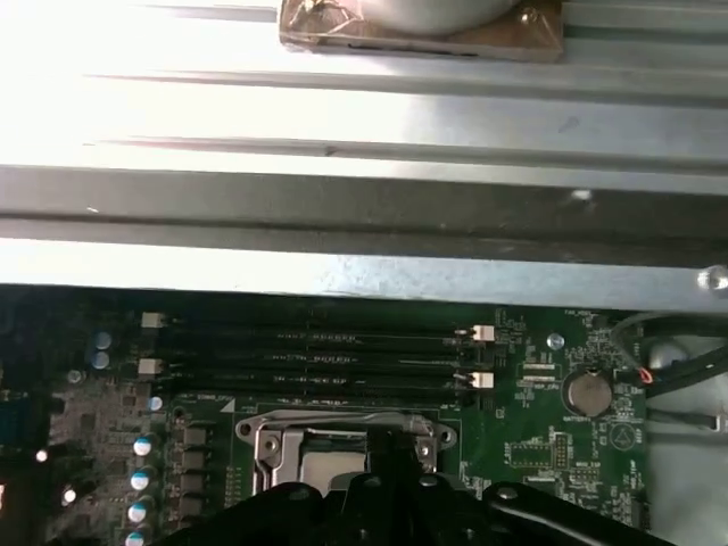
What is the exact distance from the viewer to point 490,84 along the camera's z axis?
25.5cm

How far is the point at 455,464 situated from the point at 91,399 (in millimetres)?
174

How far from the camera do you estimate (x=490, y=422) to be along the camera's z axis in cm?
21.3

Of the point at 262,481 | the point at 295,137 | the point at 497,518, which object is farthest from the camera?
the point at 295,137

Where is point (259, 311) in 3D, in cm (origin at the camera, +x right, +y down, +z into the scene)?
(-4.8, 1.6, 21.6)

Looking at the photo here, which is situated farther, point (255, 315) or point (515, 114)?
point (515, 114)

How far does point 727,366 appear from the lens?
8.79 inches

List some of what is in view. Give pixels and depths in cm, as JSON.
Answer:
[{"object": "cpu cover", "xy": [259, 429], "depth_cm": 20.6}]

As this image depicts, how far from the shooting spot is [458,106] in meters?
0.254

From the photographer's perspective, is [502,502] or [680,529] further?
[680,529]

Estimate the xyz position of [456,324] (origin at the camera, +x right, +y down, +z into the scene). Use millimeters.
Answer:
(45, 22, 214)

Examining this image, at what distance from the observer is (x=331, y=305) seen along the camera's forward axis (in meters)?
0.214

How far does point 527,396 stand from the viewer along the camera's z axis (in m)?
0.214

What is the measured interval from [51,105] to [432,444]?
272mm

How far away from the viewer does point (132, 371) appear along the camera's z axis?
0.212 metres

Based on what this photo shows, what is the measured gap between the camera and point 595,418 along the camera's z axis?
21.4 centimetres

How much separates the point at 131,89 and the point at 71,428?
0.182 m

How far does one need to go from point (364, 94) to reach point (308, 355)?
0.485ft
